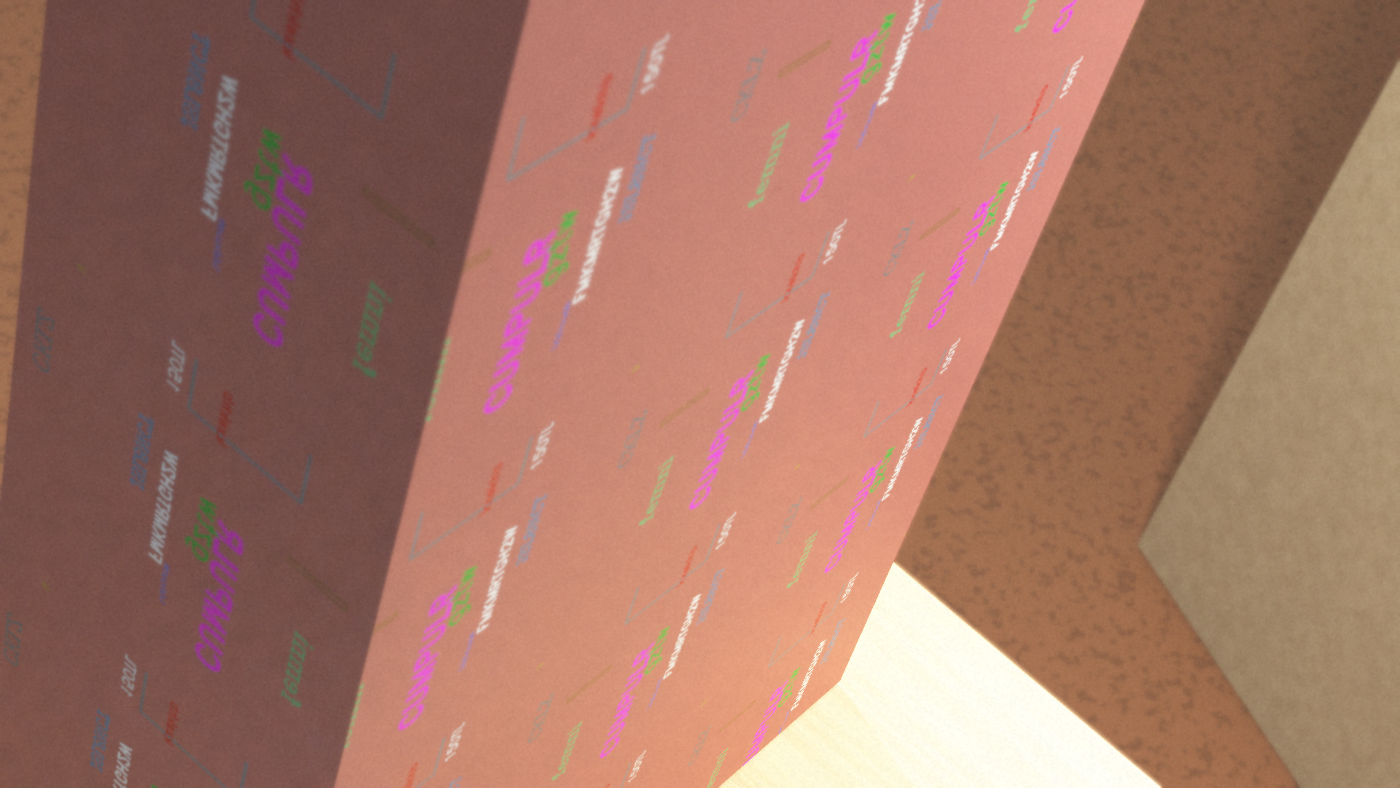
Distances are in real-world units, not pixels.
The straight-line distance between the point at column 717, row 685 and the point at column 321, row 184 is 0.180 metres.
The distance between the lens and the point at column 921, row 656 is 0.515 metres.
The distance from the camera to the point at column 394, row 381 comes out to 0.284 metres.
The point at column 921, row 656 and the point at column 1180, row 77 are 2.738 metres apart.
